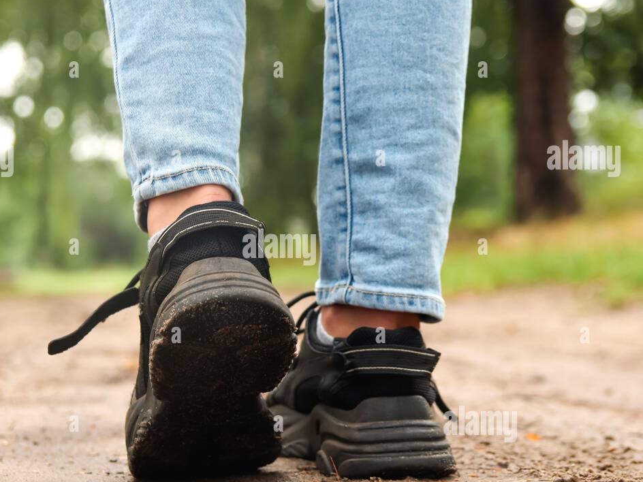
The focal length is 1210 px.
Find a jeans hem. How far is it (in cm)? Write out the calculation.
Position in the image: (384, 300)
Edges: (317, 291), (444, 308)
Span in pixels = sqrt((444 - 317)**2 + (308 - 291)**2) = 128 px
Actual span ~ 9.6 cm
Distance from the camera = focal length * actual span / span in pixels = 1210 * 9.6 / 128 = 90.8 cm
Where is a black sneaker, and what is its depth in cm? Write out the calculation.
Position in the image: (203, 348)
Edges: (193, 475), (211, 204)
Span in pixels = sqrt((211 - 193)**2 + (475 - 204)**2) = 272 px
Actual span ~ 19.2 cm
Distance from the camera = focal length * actual span / span in pixels = 1210 * 19.2 / 272 = 85.4 cm
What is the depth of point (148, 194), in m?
0.870
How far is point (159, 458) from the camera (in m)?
0.886
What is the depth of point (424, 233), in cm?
89.7
